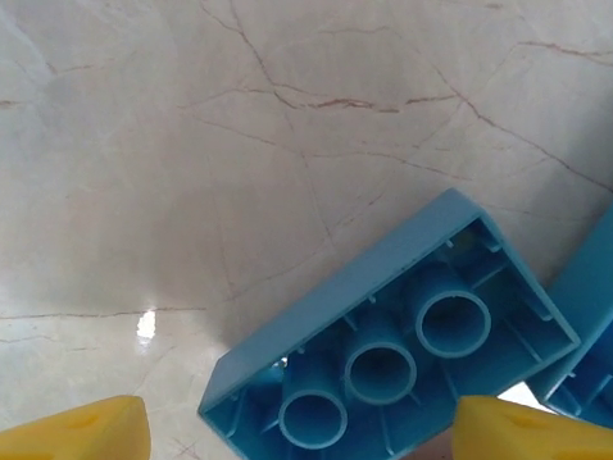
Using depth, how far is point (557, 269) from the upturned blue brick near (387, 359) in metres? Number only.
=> 0.044
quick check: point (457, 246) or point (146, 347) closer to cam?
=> point (457, 246)
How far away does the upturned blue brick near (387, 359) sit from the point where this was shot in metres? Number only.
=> 0.096
